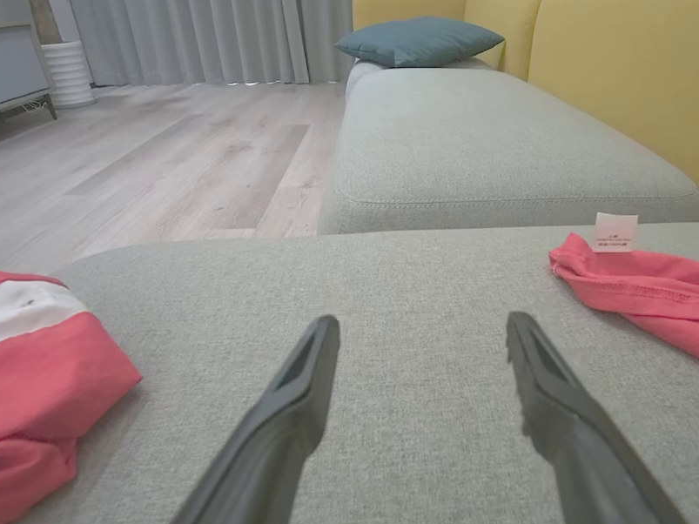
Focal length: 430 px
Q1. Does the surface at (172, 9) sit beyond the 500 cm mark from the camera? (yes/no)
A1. No

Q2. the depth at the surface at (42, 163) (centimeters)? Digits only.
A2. 194.8

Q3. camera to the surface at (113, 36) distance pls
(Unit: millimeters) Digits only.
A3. 3512

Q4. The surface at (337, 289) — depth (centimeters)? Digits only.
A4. 30.9

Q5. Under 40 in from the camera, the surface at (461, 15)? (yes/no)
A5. No

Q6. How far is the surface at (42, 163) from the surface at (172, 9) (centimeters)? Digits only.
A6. 203.8

